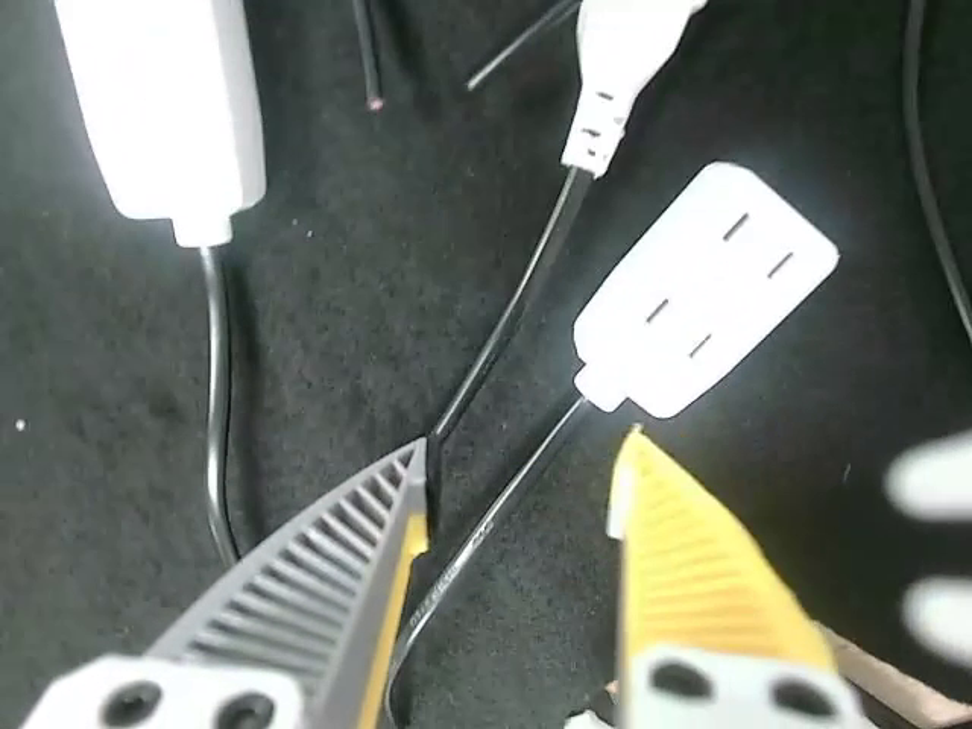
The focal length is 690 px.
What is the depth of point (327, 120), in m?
0.152
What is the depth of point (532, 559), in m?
0.185
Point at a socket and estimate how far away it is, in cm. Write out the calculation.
Position in the image: (706, 287)
Endpoints: (598, 406), (784, 201)
Span in pixels = sqrt((784 - 598)^2 + (406 - 201)^2) = 277 px
Physical span: about 5.7 cm
Depth = focal length * physical span / span in pixels = 690 * 5.7 / 277 = 14.2 cm
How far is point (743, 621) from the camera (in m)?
0.087
